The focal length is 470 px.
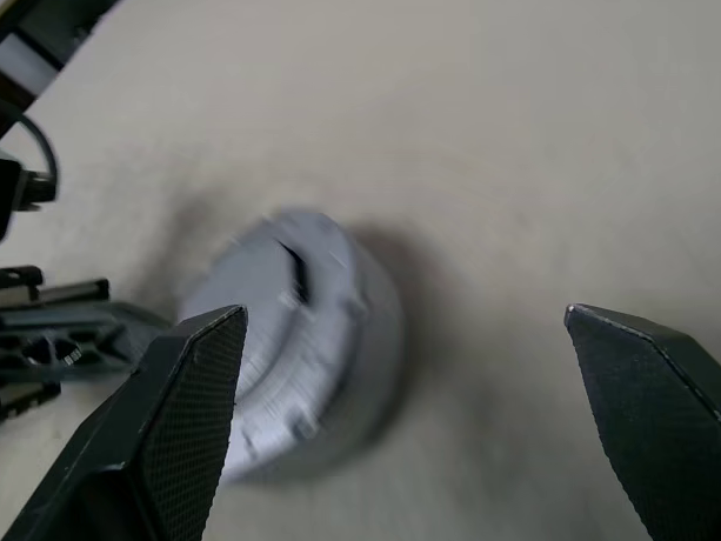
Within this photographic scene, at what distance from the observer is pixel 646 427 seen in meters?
0.07

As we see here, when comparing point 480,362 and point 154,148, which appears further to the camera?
point 154,148

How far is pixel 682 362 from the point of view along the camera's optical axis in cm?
6.9

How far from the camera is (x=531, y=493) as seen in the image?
0.11 m

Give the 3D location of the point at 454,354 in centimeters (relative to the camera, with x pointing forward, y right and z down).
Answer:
(14.0, 2.8, 2.5)

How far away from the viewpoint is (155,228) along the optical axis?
10.33 inches

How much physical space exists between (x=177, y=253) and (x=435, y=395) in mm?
163

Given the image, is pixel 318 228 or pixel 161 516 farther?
pixel 318 228

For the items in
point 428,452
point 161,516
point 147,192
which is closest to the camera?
point 161,516

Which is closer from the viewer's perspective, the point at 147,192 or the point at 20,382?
the point at 20,382

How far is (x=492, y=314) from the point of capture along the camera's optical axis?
0.466 feet

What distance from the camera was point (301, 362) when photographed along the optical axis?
12.2 centimetres

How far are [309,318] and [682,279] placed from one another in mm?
98

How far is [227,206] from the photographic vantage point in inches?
9.41

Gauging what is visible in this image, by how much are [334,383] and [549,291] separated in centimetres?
6.9

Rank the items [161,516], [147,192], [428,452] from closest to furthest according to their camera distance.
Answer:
[161,516] < [428,452] < [147,192]

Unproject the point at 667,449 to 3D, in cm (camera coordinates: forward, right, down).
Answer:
(6.8, 4.5, 2.6)

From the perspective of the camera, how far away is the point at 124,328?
160 millimetres

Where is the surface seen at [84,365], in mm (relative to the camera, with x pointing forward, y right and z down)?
(160, -97, 33)

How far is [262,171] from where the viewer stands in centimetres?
23.8

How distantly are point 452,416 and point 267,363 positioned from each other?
0.175ft

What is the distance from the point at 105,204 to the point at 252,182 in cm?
13.9

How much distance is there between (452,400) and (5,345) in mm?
153
